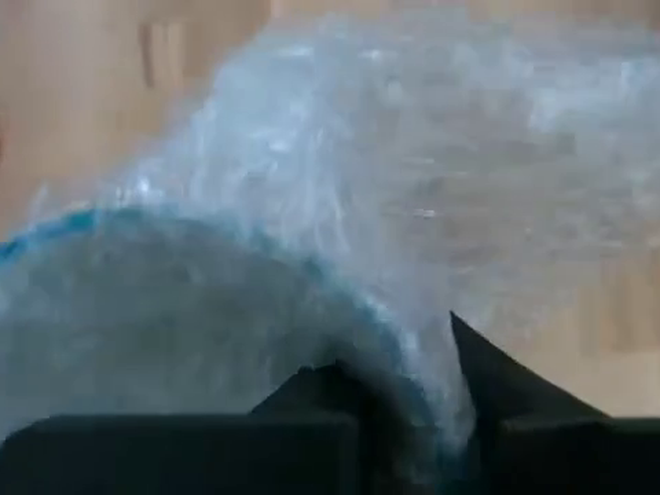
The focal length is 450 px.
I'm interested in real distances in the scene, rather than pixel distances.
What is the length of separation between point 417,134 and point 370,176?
2.7 centimetres

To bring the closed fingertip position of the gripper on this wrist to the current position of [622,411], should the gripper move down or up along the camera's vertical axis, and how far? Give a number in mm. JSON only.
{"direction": "down", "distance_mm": 46}

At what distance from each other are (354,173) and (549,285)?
0.093m

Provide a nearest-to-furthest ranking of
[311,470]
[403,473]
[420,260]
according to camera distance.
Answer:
[311,470], [403,473], [420,260]

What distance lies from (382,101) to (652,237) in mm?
127

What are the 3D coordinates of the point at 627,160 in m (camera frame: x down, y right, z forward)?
(-0.037, 0.125, 0.177)

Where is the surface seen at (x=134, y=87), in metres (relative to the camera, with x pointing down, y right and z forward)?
(-0.072, -0.088, 0.207)

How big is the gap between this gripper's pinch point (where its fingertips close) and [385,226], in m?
0.081

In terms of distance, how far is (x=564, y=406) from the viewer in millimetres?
58

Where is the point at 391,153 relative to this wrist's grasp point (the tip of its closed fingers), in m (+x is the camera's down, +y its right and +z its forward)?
(-0.060, 0.008, 0.081)

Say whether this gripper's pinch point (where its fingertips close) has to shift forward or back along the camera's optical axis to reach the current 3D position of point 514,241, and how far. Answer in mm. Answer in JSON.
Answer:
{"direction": "forward", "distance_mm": 71}

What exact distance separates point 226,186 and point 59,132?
8.3cm

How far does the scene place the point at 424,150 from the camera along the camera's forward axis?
188mm

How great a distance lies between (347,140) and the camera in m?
0.190

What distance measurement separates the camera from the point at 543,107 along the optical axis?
18.2 cm

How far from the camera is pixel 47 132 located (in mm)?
209

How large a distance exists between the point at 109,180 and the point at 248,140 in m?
0.064

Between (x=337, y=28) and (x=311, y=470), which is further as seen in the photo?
(x=337, y=28)

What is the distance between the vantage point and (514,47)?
0.189m

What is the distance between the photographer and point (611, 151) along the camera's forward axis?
17.7 centimetres

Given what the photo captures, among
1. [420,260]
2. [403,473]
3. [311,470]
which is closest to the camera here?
[311,470]

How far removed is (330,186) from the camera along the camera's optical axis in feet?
0.614

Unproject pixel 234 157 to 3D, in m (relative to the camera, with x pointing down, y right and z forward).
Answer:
(-0.039, -0.041, 0.196)

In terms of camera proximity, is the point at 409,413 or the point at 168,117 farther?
the point at 168,117

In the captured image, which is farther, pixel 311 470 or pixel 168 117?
pixel 168 117

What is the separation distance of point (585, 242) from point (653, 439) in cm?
16.7

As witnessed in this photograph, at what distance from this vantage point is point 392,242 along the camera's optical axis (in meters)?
0.182
